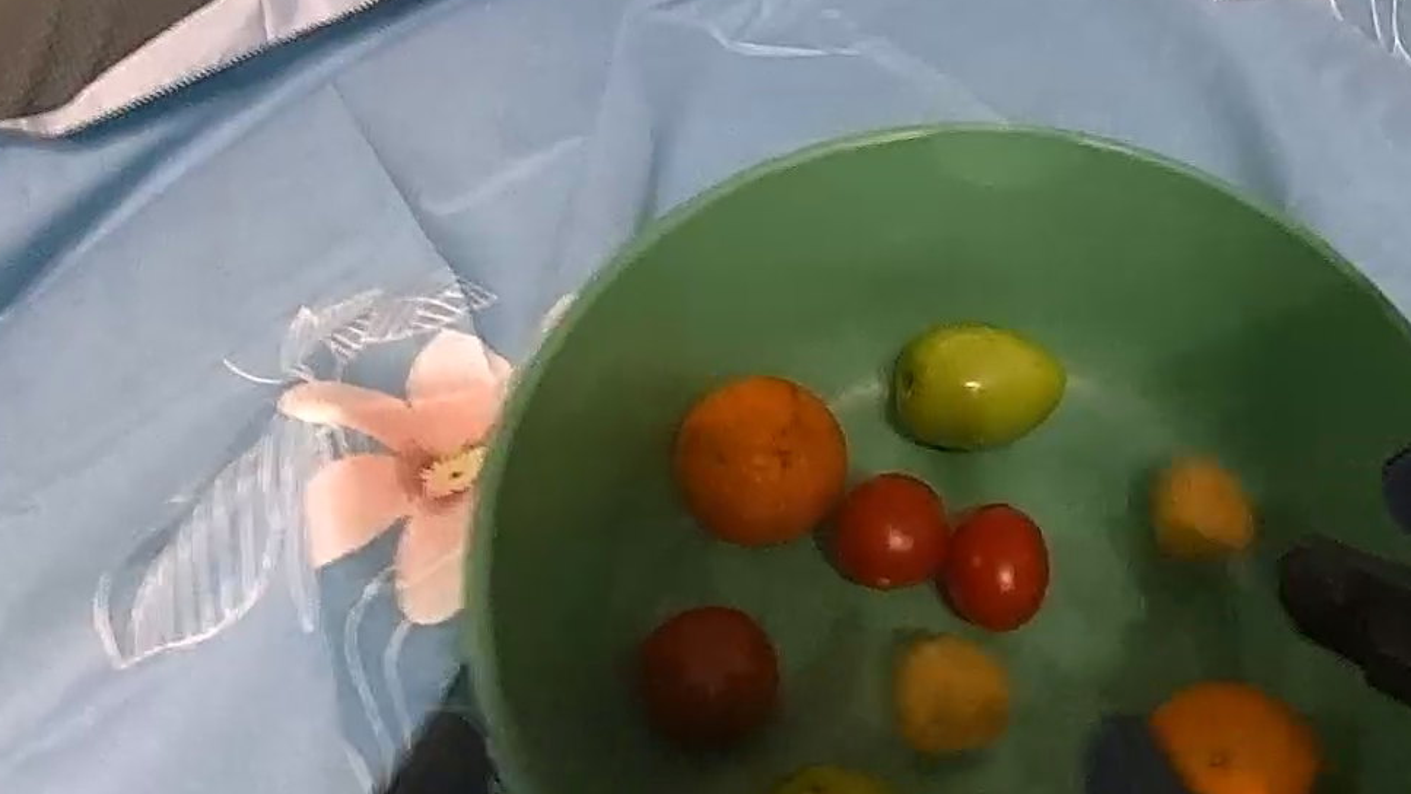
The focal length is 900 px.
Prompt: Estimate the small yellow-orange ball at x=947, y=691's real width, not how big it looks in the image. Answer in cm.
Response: ~2.7 centimeters.

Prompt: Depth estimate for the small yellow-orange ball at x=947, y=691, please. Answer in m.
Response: ~0.193 meters.

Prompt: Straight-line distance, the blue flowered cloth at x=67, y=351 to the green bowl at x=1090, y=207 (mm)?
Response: ~404 millimeters.

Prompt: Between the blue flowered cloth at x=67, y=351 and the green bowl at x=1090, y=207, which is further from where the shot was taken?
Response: The blue flowered cloth.

